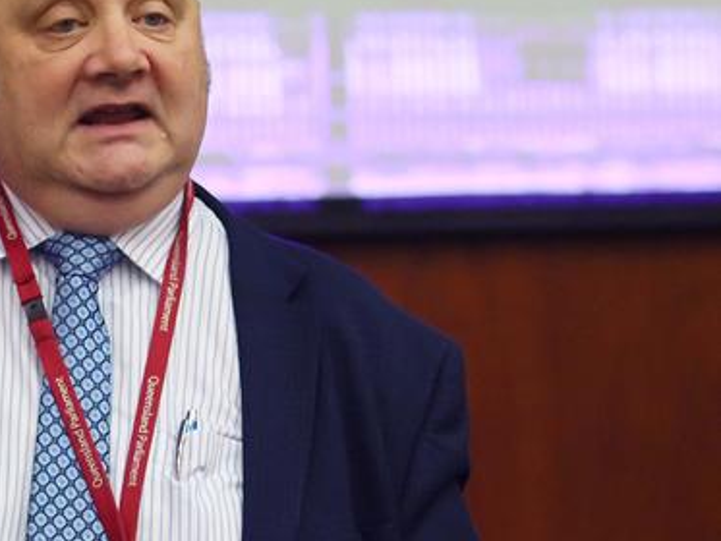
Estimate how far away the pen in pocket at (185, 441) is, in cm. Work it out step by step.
Endpoints: (187, 409), (186, 479)
Real span ≈ 4.8 cm
Span in pixels = √((187 − 186)² + (479 − 409)²) = 70 px
Focal length ≈ 12030 px
Depth = focal length × real span ÷ span in pixels = 12030 × 4.8 ÷ 70 = 824.9 cm
